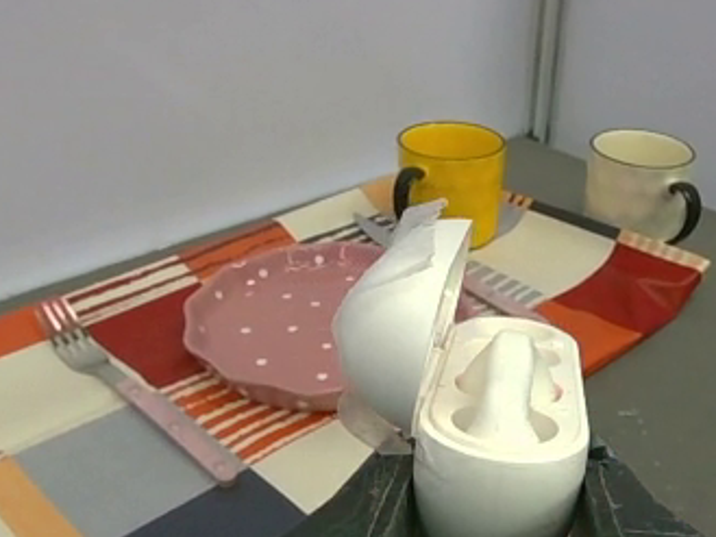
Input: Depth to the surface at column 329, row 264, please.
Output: Around 68 cm
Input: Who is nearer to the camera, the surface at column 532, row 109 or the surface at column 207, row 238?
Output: The surface at column 207, row 238
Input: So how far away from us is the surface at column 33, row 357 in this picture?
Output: Around 59 cm
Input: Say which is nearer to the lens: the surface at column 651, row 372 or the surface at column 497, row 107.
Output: The surface at column 651, row 372
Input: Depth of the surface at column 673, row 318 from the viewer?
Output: Around 62 cm
